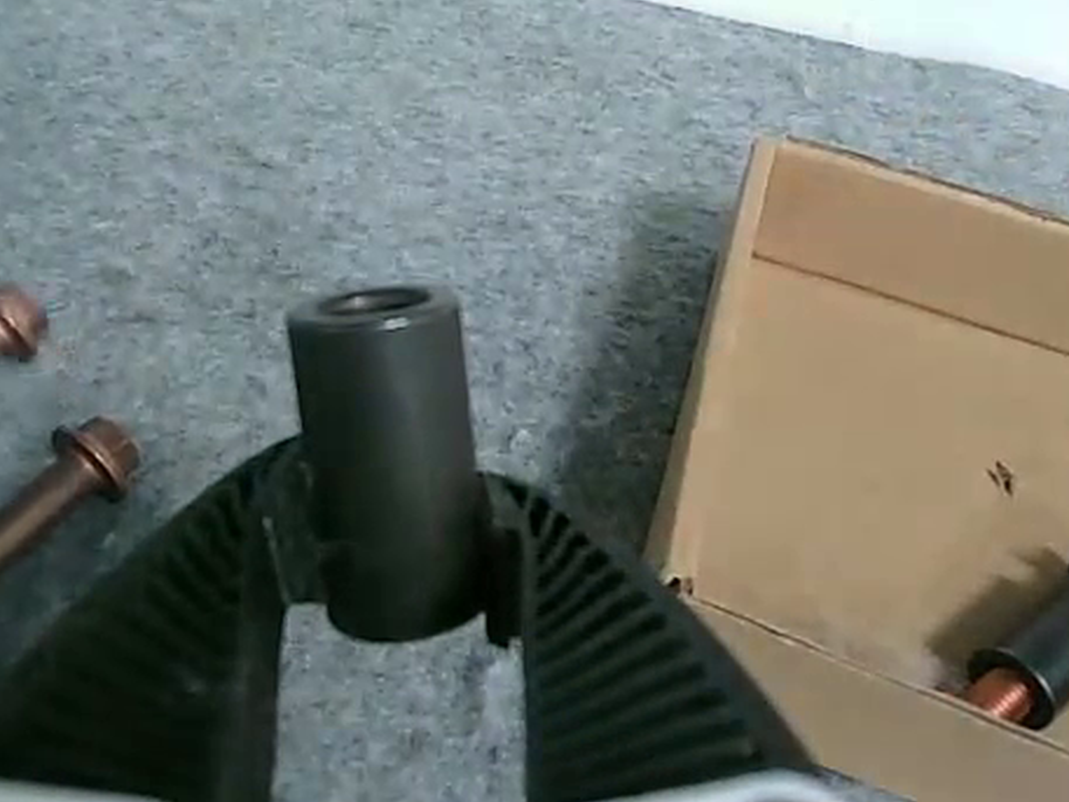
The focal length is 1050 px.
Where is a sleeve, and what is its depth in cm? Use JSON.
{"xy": [377, 377], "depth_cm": 10.3}
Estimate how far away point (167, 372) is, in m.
0.256
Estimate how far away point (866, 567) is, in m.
0.241
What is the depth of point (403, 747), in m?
0.197
